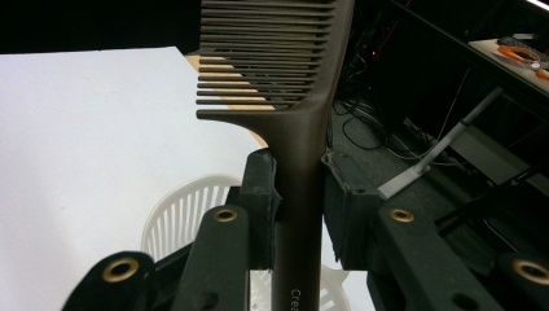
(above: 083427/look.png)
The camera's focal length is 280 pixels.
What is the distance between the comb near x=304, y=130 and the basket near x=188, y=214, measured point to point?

From the comb near x=304, y=130 to the basket near x=188, y=214 it is 0.155 m.

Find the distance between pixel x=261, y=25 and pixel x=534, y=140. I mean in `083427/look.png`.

Taking depth into account, pixel x=261, y=25 and pixel x=534, y=140 are 1.516 m apart.

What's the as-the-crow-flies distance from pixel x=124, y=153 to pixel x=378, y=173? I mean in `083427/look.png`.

Pixel x=124, y=153 and pixel x=378, y=173 are 1.360 m apart.

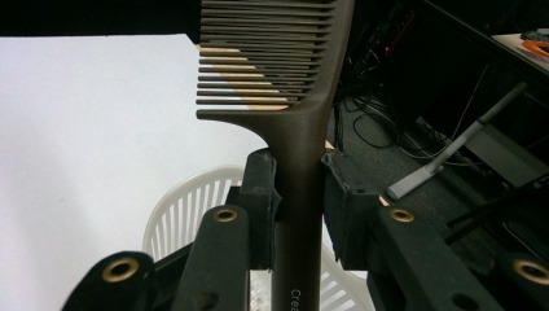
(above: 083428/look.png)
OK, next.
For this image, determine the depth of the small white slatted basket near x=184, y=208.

The depth of the small white slatted basket near x=184, y=208 is 0.179 m.

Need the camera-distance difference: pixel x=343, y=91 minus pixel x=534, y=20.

The depth gap between pixel x=534, y=20 and the farther pixel x=343, y=91 is 0.642 m.

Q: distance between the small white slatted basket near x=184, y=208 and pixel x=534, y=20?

Between the small white slatted basket near x=184, y=208 and pixel x=534, y=20, the distance is 1.522 m.

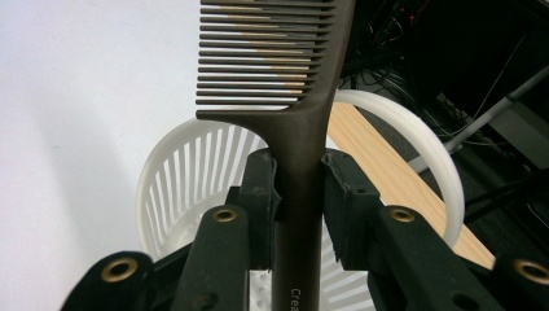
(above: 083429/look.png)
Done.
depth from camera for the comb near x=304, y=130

The comb near x=304, y=130 lies at roughly 0.088 m from the camera.

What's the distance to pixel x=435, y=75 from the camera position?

The camera depth at pixel x=435, y=75 is 1.415 m.

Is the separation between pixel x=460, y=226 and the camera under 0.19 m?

Yes

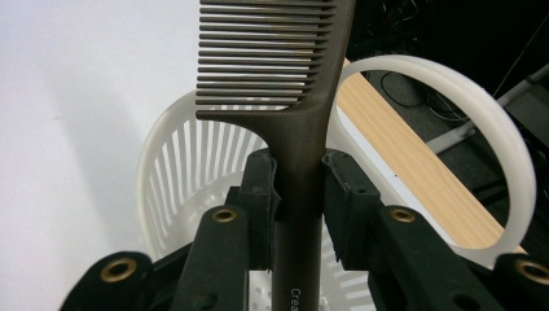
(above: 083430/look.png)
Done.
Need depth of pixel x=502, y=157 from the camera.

Measured from the camera, pixel x=502, y=157 is 0.084 m away.

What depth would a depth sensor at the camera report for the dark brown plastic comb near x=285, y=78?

The distance between the lens and the dark brown plastic comb near x=285, y=78 is 0.089 m.

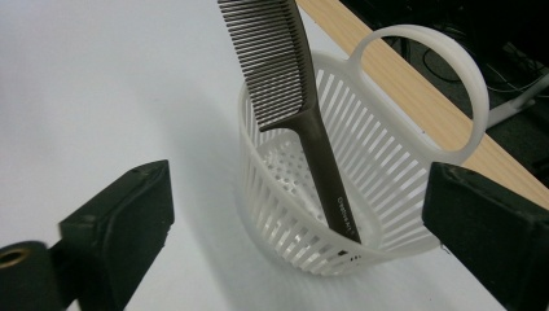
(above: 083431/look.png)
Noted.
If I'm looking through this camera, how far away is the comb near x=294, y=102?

Seen from the camera, the comb near x=294, y=102 lies at a depth of 0.155 m.

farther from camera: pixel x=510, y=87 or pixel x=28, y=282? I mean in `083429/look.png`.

Between pixel x=510, y=87 and pixel x=28, y=282, the one lying at greater depth is pixel x=510, y=87.

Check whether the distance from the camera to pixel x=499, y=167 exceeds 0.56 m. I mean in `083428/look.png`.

Yes

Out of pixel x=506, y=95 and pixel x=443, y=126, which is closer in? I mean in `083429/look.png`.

The nearer to the camera, of pixel x=506, y=95 and pixel x=443, y=126, is pixel x=506, y=95.

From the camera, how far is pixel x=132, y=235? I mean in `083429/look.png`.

From the lens, pixel x=132, y=235 is about 0.186 m away.

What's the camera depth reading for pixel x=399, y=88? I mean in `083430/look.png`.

The distance between the lens and pixel x=399, y=88 is 1.509 m.

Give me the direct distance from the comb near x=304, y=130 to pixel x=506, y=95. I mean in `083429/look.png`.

Taking depth into account, the comb near x=304, y=130 and pixel x=506, y=95 are 1.440 m apart.

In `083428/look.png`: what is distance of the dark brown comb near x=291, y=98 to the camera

The dark brown comb near x=291, y=98 is at a depth of 0.089 m.

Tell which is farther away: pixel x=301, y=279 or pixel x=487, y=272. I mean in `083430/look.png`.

Of pixel x=301, y=279 and pixel x=487, y=272, the camera is farther from pixel x=301, y=279.

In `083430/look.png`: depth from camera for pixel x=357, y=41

The camera is separated from pixel x=357, y=41 by 1.564 m.

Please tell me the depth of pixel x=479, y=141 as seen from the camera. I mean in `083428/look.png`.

The distance between the lens and pixel x=479, y=141 is 1.276 m.

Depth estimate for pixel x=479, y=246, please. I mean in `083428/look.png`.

The z-distance from the camera to pixel x=479, y=246 is 1.235 m.

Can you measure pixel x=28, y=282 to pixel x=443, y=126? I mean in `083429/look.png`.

Going straight from pixel x=28, y=282 to pixel x=443, y=126 covers 1.767 m.

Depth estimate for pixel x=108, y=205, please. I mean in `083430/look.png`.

The camera sees pixel x=108, y=205 at a depth of 0.172 m.

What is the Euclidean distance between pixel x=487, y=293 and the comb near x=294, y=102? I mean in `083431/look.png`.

Pixel x=487, y=293 and the comb near x=294, y=102 sit about 0.212 m from each other.

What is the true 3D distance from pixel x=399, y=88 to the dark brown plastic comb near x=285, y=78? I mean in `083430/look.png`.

The estimated distance from the dark brown plastic comb near x=285, y=78 to pixel x=399, y=88 is 1.606 m.

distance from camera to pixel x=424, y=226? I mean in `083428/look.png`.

The range from the camera to pixel x=424, y=226 is 0.065 m.

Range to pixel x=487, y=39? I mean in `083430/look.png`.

Measured from the camera, pixel x=487, y=39 is 1.175 m away.

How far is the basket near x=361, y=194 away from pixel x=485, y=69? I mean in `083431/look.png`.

Straight-line distance, the basket near x=361, y=194 to pixel x=485, y=69: 1.635 m.

